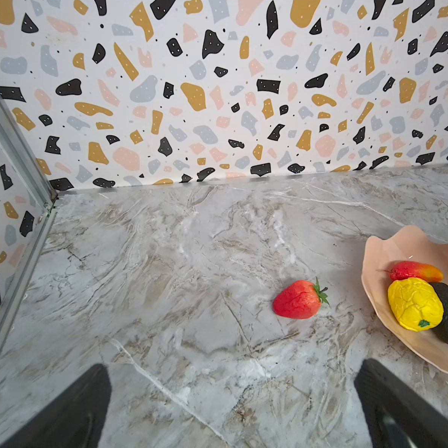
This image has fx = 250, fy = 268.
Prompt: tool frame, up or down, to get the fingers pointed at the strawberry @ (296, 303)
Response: Move the gripper down.

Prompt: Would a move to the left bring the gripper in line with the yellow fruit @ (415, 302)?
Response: nope

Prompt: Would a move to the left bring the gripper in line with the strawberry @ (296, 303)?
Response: nope

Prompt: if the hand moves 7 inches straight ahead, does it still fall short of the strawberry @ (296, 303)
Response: yep

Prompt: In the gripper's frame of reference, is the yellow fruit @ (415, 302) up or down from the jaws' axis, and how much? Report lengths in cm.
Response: The gripper should go 16.0 centimeters down.

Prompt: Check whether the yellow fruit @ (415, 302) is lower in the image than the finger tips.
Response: Nope.

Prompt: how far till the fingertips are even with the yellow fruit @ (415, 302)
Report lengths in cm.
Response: Roughly 22.0 centimeters ahead of the tips.

